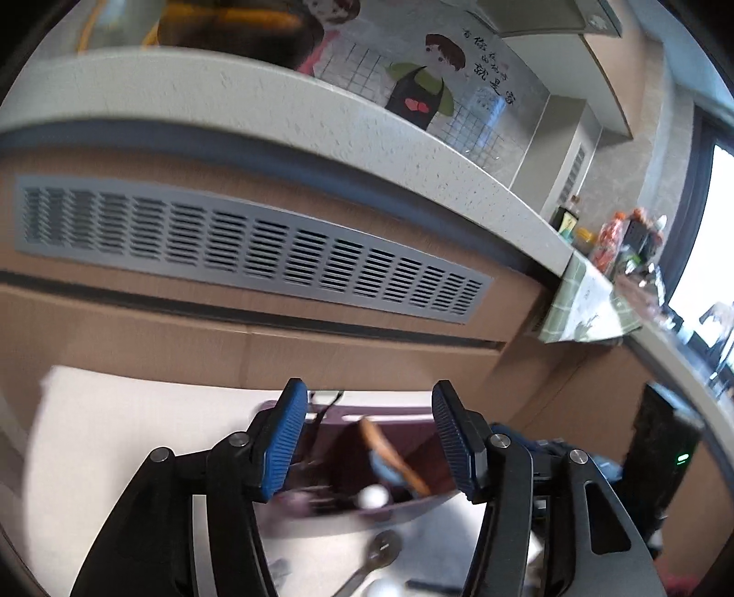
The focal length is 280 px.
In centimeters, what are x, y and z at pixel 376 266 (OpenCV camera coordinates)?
(0.9, -4.6, 28.6)

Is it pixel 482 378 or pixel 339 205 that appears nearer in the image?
pixel 339 205

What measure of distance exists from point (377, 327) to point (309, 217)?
0.517 ft

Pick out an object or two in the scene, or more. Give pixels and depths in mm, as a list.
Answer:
- bin (413,505): 177 mm

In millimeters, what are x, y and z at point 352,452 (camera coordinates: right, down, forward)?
(-14, 123, 224)

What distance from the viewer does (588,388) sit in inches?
24.43

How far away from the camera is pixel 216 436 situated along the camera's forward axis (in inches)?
9.69

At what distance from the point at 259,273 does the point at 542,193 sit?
3.426 feet

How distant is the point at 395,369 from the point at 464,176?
274mm

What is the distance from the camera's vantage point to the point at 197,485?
61 mm

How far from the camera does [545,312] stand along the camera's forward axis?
1.607ft

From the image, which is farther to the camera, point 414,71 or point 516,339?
point 414,71

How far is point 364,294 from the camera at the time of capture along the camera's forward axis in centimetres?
30.2

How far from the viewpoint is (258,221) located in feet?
0.708

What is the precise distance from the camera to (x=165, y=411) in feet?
0.770

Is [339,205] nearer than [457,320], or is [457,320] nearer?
[339,205]

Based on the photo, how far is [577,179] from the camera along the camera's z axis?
815 mm

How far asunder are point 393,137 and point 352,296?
16.4cm
